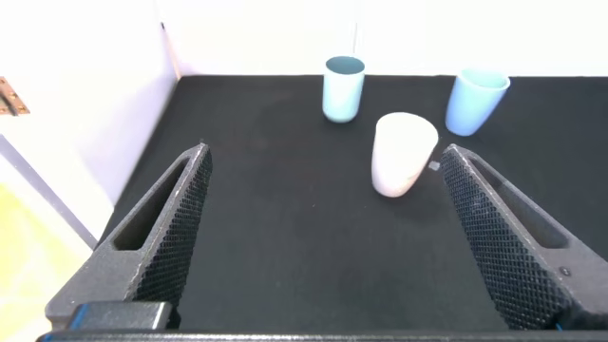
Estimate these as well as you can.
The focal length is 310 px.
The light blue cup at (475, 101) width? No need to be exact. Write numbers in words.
seven centimetres
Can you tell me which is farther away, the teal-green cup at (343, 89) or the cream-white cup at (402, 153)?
the teal-green cup
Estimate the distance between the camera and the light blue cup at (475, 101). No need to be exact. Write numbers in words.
forty-eight centimetres
